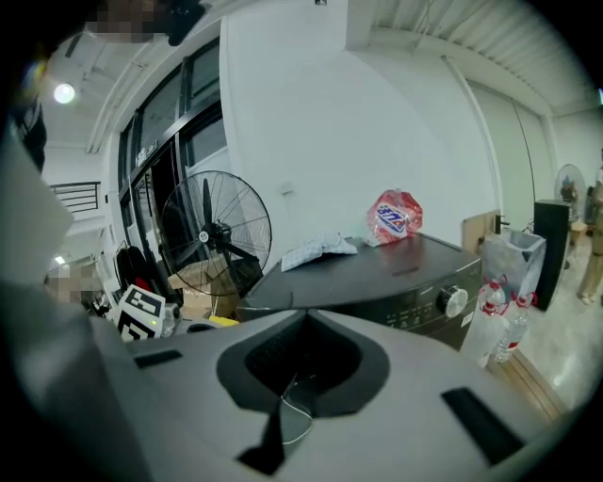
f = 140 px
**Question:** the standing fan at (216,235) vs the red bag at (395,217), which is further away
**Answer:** the standing fan

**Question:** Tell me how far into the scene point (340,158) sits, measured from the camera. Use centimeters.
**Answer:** 88.5 centimeters

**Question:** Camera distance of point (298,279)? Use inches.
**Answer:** 15.7 inches

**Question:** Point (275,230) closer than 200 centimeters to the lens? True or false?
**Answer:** true

